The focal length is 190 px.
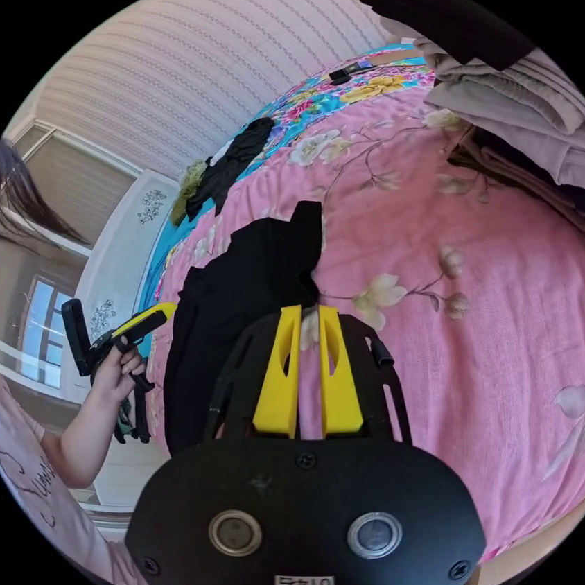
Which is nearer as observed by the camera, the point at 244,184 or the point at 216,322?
the point at 216,322

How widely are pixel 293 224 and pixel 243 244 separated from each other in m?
0.116

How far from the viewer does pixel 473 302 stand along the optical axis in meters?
0.116

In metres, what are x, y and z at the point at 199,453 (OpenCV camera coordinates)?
(-0.029, 0.046, 0.041)

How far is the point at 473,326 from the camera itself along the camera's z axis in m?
0.111

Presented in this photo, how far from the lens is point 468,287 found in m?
0.123

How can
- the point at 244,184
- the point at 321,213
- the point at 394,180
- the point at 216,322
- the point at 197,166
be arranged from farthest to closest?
the point at 197,166
the point at 244,184
the point at 216,322
the point at 321,213
the point at 394,180

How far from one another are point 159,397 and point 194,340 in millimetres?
286

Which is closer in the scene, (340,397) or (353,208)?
(340,397)

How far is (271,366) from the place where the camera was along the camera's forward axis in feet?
0.255

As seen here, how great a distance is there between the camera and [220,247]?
466 millimetres

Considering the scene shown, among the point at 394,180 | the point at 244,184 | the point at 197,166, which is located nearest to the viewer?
the point at 394,180

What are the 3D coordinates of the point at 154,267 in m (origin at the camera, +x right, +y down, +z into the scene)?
(-0.906, -0.174, 1.105)

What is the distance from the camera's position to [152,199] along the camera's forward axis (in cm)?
132.4

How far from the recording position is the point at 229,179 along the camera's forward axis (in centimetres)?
61.1

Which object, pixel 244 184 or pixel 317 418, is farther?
pixel 244 184

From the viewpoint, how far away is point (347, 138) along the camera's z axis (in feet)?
0.935

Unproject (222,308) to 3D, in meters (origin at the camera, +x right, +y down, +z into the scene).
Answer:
(-0.133, 0.028, 0.355)

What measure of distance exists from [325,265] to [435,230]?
0.130 m

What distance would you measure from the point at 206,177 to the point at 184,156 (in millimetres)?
987

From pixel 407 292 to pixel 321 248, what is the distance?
0.405ft

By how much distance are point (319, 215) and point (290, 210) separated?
74 mm

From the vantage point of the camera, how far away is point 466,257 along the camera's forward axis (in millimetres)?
130
